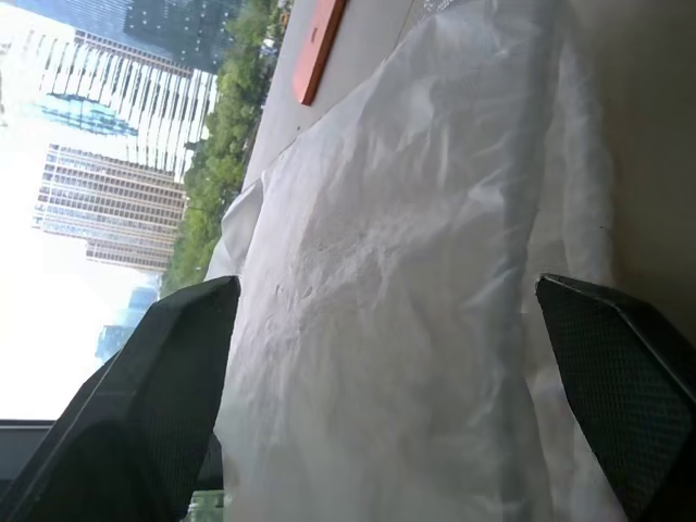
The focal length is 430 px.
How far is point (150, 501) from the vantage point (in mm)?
61

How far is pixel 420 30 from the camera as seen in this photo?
0.17 m

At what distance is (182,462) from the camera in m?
0.07

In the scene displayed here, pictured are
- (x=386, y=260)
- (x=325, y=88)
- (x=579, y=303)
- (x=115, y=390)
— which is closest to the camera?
(x=115, y=390)

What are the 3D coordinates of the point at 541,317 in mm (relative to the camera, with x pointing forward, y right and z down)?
(94, 42, 12)

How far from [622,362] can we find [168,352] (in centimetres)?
7.2

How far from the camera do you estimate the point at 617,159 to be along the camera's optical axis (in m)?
0.10

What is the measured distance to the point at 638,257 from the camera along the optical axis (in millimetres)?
90

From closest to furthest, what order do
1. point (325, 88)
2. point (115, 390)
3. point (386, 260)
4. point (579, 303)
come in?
point (115, 390)
point (579, 303)
point (386, 260)
point (325, 88)

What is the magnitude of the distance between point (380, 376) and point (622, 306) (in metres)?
0.06

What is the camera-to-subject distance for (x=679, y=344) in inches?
2.49

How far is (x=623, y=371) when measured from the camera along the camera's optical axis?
6.9cm

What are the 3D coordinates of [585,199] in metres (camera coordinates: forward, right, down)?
(0.098, 0.055, -0.015)

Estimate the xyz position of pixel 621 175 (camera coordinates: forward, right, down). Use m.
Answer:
(0.095, 0.061, -0.019)

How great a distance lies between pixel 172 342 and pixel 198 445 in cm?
2.1

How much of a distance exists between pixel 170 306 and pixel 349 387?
0.07 meters

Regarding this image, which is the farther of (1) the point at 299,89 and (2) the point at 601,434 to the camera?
(1) the point at 299,89

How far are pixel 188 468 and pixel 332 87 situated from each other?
0.31 metres

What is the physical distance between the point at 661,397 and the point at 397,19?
22.7 cm

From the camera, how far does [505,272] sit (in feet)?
0.31

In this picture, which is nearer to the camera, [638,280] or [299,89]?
[638,280]

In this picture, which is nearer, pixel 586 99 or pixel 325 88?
pixel 586 99

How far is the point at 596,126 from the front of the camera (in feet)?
0.33
